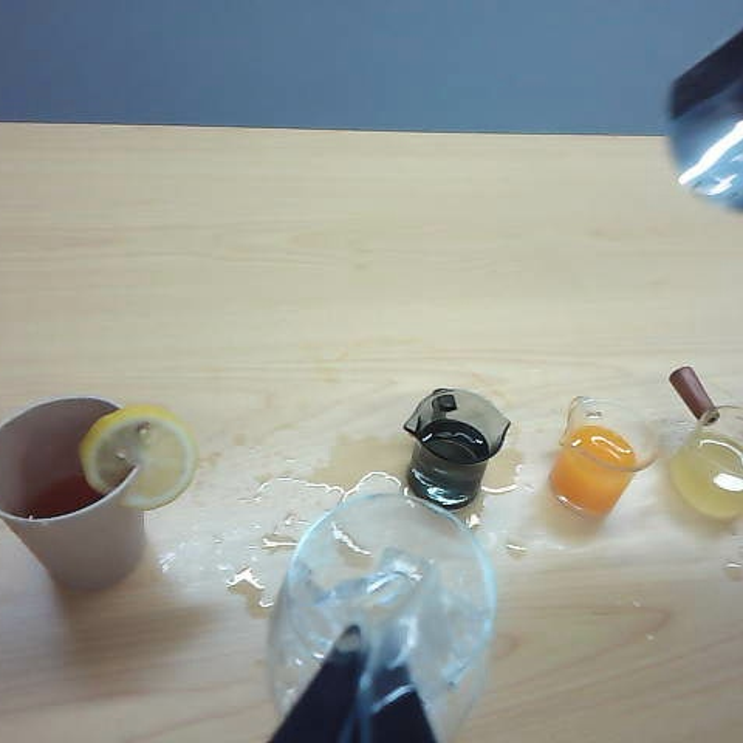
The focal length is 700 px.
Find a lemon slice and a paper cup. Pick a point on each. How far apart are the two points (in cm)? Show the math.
Lemon slice: at (141, 437), depth ≈ 34.5 cm
Paper cup: at (90, 545), depth ≈ 35.2 cm
Difference in the image plane ≈ 6.1 cm
Depth difference = 35.2 - 34.5 = 0.7 cm
Distance = √(difference in the image plane² + depth difference²) = √(6.1² + 0.7²) = 6.1 cm
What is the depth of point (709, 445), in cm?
49.4
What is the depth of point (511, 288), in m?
0.634
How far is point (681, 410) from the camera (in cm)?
56.6
